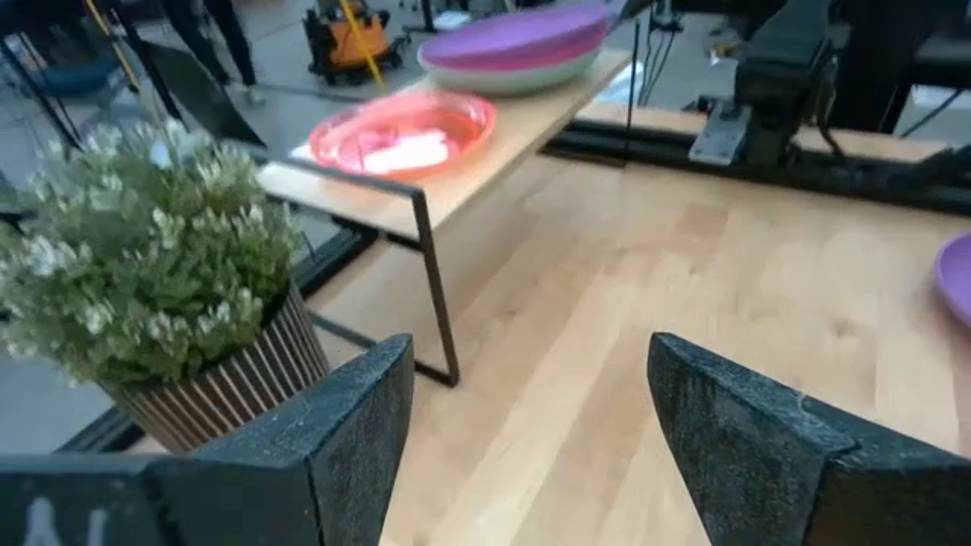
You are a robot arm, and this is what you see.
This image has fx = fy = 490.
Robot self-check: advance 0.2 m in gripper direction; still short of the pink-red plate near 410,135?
yes
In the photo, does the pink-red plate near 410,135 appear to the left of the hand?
yes
